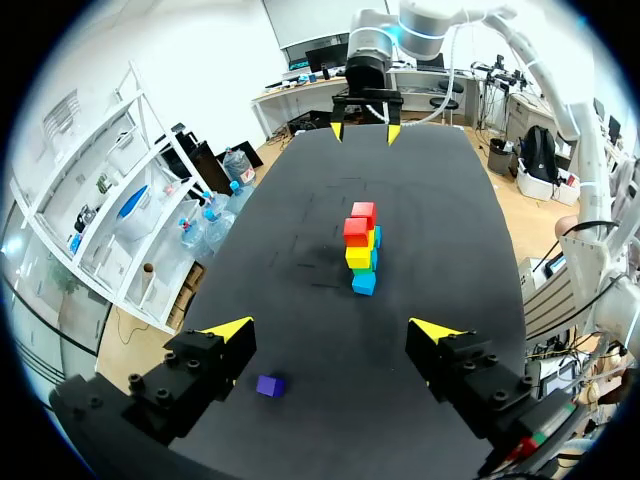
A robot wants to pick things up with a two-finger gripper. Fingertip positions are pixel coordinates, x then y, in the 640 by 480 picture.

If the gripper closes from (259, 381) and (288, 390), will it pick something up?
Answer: Yes

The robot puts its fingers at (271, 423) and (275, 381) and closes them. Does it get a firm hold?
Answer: No

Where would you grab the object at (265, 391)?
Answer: [[271, 405], [275, 366]]

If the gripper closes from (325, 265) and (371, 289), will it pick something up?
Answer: No

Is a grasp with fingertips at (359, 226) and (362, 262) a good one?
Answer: No

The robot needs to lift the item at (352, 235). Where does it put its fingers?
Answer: [[340, 240], [379, 241]]

